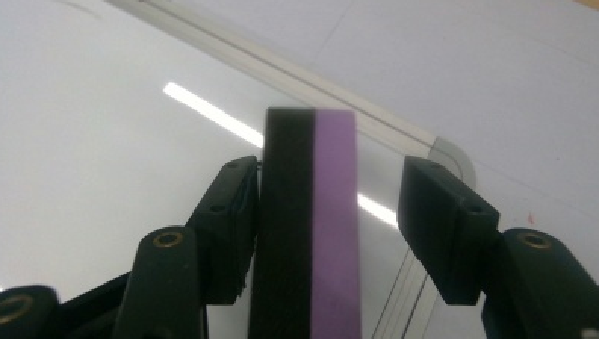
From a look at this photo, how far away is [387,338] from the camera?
125 millimetres

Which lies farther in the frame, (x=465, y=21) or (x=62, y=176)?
(x=465, y=21)

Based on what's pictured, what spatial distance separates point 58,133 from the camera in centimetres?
14.6

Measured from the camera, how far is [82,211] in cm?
13.5

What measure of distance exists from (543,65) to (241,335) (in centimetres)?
22.1

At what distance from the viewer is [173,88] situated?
159mm

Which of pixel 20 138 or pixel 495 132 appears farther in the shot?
pixel 495 132

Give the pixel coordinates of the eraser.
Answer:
(312, 233)

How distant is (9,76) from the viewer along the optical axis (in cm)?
15.4

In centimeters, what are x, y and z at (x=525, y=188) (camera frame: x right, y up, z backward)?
(11.4, -1.0, -16.4)

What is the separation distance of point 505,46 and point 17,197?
264mm

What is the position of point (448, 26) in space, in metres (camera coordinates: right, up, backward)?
(0.091, 0.088, -0.200)

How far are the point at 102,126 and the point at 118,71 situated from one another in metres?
0.030

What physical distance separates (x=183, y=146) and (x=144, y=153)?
0.056 ft

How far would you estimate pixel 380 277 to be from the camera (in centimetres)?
13.4

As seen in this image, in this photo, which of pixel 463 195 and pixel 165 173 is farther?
pixel 165 173

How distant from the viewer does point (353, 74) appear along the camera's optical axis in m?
0.180

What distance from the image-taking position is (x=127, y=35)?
0.168 metres
